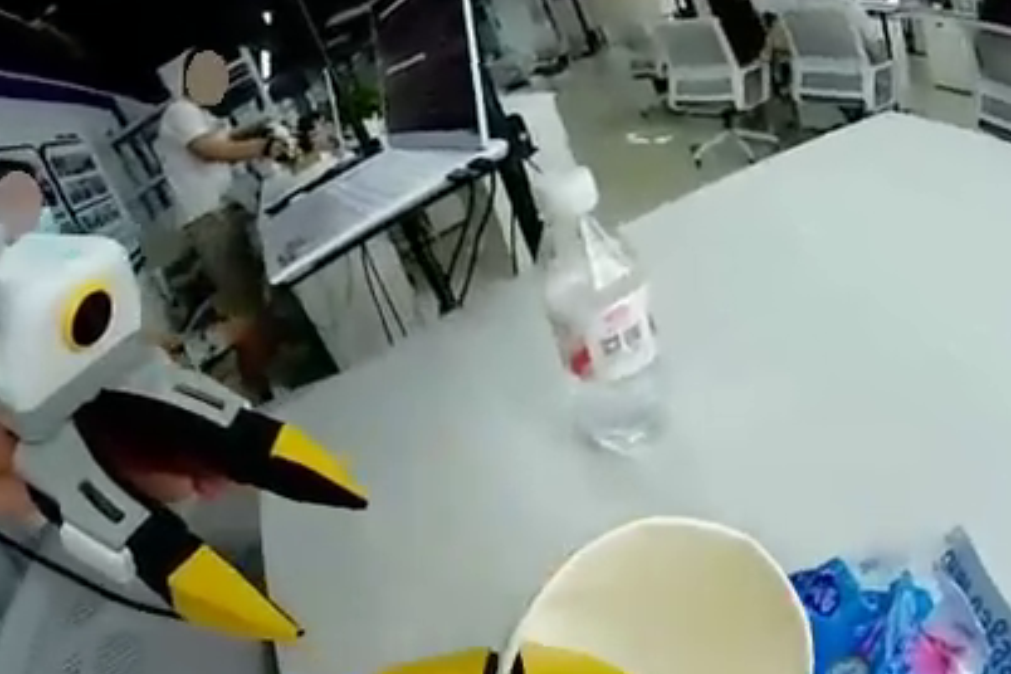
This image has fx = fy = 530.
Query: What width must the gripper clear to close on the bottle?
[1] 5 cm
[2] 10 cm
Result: 1
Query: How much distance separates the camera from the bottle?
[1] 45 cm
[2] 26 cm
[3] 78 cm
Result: 2
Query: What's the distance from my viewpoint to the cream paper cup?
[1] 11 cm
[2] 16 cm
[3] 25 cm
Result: 1
